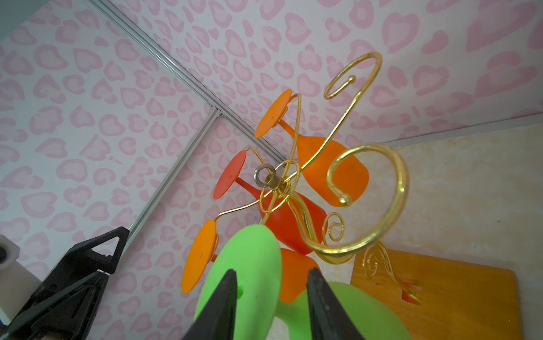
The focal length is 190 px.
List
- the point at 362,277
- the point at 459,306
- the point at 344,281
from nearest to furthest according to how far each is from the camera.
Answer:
the point at 459,306
the point at 362,277
the point at 344,281

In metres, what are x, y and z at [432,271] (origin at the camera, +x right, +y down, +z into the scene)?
(0.256, 0.146, 0.298)

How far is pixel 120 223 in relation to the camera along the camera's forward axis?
0.65 metres

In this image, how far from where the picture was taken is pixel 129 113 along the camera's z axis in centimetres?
67.1

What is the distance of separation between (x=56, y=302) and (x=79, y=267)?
0.327 ft

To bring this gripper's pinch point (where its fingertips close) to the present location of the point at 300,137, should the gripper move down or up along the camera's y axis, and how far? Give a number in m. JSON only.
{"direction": "up", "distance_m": 0.096}

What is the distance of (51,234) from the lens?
56.2 centimetres

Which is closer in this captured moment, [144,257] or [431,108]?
[431,108]

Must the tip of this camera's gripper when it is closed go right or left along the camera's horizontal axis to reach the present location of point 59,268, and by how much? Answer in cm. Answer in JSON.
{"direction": "left", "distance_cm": 28.1}

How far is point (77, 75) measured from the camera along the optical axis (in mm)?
608

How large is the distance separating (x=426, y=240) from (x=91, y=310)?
50.0 cm

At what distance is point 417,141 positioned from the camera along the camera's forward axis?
18.12 inches

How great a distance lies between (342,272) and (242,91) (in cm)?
60.9

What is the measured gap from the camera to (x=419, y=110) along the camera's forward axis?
432 millimetres

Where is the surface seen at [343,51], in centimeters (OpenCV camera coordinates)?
(15.9, -24.2, 41.0)

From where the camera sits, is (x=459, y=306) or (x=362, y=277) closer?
(x=459, y=306)

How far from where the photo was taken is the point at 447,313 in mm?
262

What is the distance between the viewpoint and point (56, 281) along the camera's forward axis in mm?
243

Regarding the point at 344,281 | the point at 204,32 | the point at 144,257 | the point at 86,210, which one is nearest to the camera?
the point at 344,281

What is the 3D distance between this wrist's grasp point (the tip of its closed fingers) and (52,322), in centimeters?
27.1

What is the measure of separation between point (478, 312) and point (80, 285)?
47.7 centimetres

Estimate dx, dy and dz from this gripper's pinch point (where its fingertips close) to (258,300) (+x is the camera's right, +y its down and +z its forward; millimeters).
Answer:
(-5, 11, 2)

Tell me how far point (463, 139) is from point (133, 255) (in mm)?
968

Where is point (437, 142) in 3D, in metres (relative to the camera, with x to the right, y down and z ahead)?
(0.371, -0.060, 0.419)

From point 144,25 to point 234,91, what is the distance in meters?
0.35

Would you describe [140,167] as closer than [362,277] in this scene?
No

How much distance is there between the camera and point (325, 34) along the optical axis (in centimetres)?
40.1
